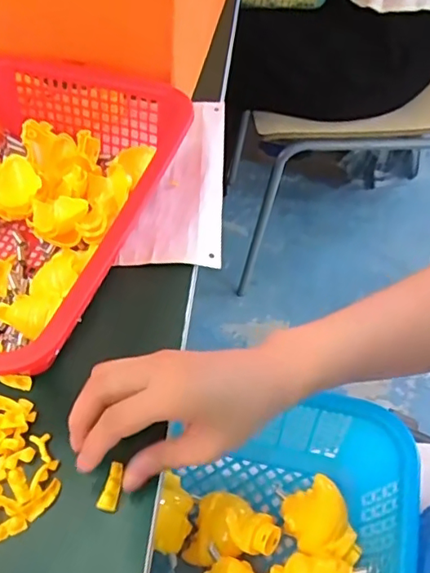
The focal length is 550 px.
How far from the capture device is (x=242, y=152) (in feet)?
5.198

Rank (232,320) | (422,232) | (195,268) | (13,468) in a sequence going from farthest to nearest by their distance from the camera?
(422,232) > (232,320) > (195,268) > (13,468)

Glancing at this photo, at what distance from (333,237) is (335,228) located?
1.35 inches

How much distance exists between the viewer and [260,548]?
0.395 m

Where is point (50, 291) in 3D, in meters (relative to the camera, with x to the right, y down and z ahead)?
(-0.122, 0.005, 0.397)

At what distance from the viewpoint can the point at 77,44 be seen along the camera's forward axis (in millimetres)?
516

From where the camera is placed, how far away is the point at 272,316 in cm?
136.3

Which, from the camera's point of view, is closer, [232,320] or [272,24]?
[272,24]

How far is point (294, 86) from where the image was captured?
0.990 m

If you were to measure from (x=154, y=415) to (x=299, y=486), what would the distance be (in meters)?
0.221

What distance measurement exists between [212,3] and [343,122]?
303 millimetres

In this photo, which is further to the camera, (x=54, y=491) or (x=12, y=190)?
(x=12, y=190)

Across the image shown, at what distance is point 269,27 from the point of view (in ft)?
2.998

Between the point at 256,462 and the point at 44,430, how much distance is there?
20.2 cm

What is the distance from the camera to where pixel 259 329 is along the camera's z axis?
4.382 ft

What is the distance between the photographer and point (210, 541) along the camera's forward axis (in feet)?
1.300

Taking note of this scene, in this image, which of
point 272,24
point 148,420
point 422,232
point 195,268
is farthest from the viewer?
point 422,232

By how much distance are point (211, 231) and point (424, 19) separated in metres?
0.653

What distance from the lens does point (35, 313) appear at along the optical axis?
38.6 cm

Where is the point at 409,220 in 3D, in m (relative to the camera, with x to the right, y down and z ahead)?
(0.521, -0.170, 1.553)

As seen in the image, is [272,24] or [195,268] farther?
[272,24]

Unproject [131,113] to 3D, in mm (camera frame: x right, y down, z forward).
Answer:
(-74, -148, 489)

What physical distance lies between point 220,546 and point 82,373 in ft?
0.551
